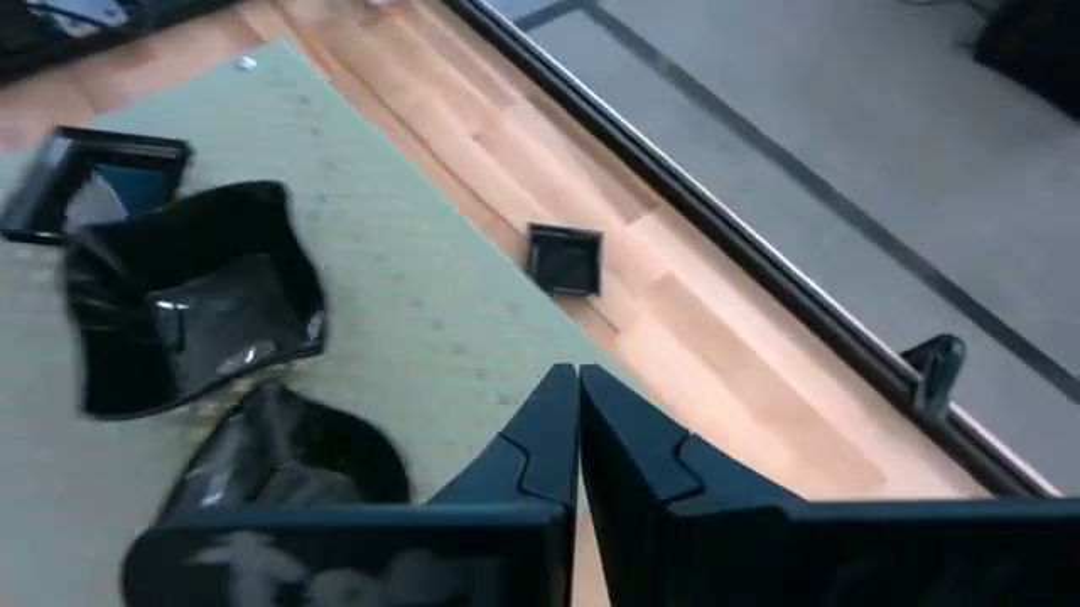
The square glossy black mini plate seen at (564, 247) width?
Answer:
Around 5.9cm across.
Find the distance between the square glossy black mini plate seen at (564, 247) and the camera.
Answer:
45.4cm or so.
